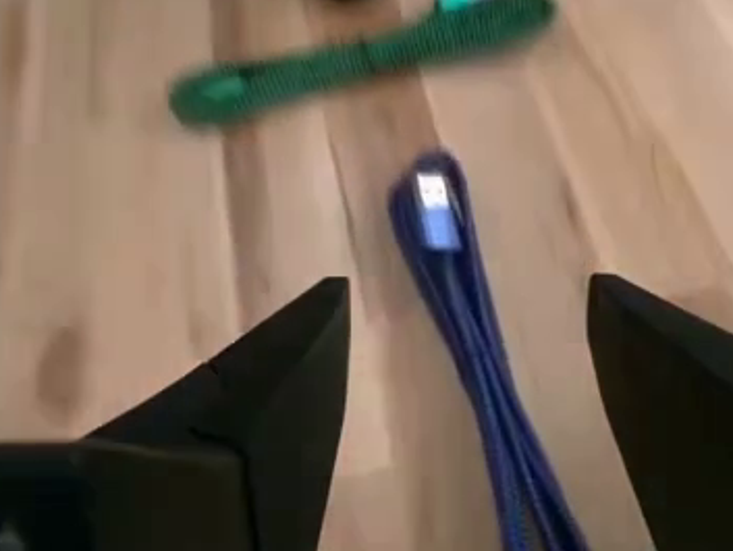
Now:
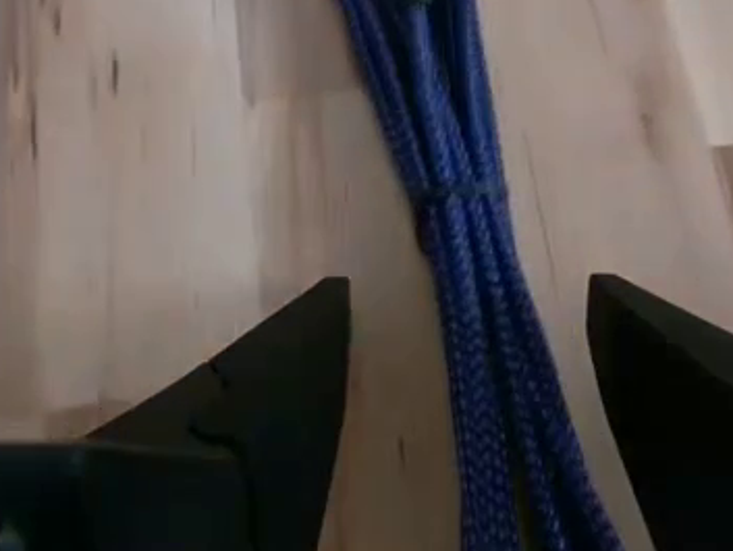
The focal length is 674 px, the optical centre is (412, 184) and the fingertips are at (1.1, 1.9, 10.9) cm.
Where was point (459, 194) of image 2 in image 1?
[477, 354]
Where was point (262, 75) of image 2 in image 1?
[374, 306]
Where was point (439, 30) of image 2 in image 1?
[460, 272]
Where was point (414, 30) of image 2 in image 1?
[446, 276]
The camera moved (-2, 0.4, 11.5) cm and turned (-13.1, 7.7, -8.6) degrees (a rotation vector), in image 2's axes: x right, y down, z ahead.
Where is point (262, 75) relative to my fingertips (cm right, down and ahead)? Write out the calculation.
Match in image 1: (374, 306)
Lens distortion: small
Corrected for the turn = (374, 306) rotated by (13.1, -7.7, 8.6) degrees = (277, 138)
Parallax in y = 138 - 75 = 63 px
Pixels from centre = 138 - 184 = -46 px
Depth = (focal length * move down - pixels from centre * move ahead) / parallax = (674 * 0.4 - (-46) * 11.5) / 63 = (269.6 - (-529)) / 63 = 798.6 / 63 = 12.7 cm
Right of the camera = (x - centre x) * depth / focal length = (262 - 412) * 12.7 / 674 = -2.8 cm
Down from the camera = (y - centre y) * depth / focal length = (75 - 184) * 12.7 / 674 = -2.1 cm
Offset = (right, down, depth) - fingertips = (-2.8, -2.1, 12.7) - (1.1, 1.9, 10.9) = (-3.9, -4.0, 1.8) cm
Is that point where the fingertips would close? no
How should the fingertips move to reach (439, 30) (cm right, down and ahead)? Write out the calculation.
Match in image 1: (460, 272)
Lens distortion: small
Corrected for the turn = (460, 272) rotated by (13.1, -7.7, 8.6) degrees = (367, 117)
Parallax in y = 117 - 30 = 87 px
Pixels from centre = 117 - 184 = -67 px
Depth = (focal length * move down - pixels from centre * move ahead) / parallax = (674 * 0.4 - (-67) * 11.5) / 87 = (269.6 - (-770.5)) / 87 = 1040.1 / 87 = 12.0 cm
Right of the camera = (x - centre x) * depth / focal length = (439 - 412) * 12.0 / 674 = 0.5 cm
Down from the camera = (y - centre y) * depth / focal length = (30 - 184) * 12.0 / 674 = -2.7 cm
Offset = (right, down, depth) - fingertips = (0.5, -2.7, 12.0) - (1.1, 1.9, 10.9) = (-0.6, -4.6, 1.1) cm
Is that point where the fingertips would close? no
